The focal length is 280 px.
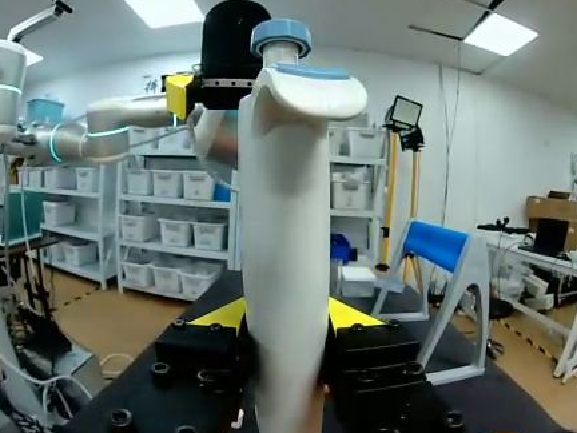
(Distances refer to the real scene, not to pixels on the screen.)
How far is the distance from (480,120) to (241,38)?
131.46 inches

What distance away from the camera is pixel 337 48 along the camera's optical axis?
2.570 metres

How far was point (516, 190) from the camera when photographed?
8.376 ft

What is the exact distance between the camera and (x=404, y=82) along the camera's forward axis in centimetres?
256.1

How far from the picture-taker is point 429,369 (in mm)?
431

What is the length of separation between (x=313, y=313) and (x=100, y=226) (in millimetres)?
2854

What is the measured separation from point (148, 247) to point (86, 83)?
2.544m

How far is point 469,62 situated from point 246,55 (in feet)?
10.751

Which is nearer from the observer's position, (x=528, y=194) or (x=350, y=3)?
(x=350, y=3)

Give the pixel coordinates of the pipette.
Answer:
(283, 233)

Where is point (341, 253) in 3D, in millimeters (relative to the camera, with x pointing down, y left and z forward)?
(283, -403, 2126)

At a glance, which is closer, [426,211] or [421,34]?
[421,34]

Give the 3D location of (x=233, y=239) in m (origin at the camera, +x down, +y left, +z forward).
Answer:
(0.190, 0.447, 2.246)

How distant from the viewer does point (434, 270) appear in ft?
8.750

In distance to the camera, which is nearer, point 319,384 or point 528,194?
point 319,384

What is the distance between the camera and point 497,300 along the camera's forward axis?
1.634 m

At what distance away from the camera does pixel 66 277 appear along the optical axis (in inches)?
93.67

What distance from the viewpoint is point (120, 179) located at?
2267 millimetres
